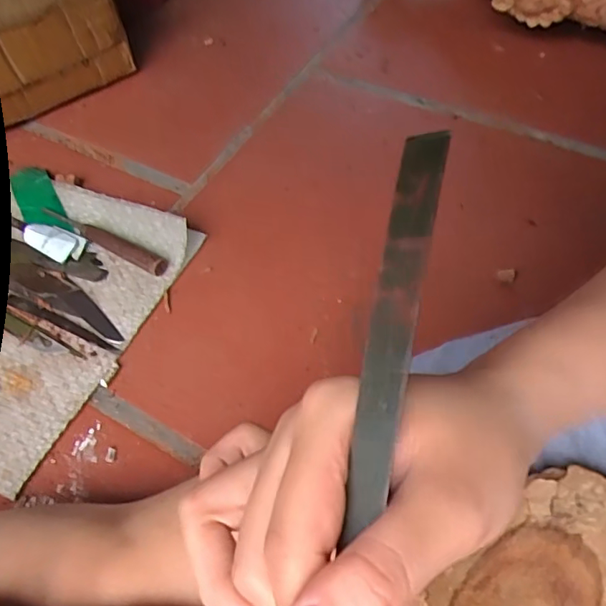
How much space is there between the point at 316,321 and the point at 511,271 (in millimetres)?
195

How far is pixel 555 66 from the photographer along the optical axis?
2.365ft

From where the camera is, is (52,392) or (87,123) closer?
(52,392)

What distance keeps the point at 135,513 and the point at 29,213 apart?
0.437 meters

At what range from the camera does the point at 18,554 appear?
1.094ft

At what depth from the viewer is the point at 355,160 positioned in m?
0.661

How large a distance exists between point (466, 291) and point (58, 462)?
16.28 inches

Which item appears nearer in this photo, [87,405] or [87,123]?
[87,405]

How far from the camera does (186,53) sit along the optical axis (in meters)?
0.811

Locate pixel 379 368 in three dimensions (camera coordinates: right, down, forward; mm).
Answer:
(22, 19, 157)

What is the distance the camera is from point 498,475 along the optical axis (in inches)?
6.13

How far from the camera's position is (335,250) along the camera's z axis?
573 mm

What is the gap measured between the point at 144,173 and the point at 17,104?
8.82 inches

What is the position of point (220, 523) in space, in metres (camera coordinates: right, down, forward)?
(-0.027, 0.072, 0.176)

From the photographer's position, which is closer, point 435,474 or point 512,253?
point 435,474

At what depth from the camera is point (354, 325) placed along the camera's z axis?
20.35 inches

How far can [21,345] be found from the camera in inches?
20.73

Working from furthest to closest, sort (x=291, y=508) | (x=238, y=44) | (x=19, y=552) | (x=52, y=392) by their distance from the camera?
(x=238, y=44), (x=52, y=392), (x=19, y=552), (x=291, y=508)

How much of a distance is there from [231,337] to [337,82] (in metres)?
0.425

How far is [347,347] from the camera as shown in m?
0.505

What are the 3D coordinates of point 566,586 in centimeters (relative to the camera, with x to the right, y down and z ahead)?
(9.7, 10.4, 19.8)

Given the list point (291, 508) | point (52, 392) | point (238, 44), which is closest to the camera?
point (291, 508)

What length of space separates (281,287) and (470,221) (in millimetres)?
222
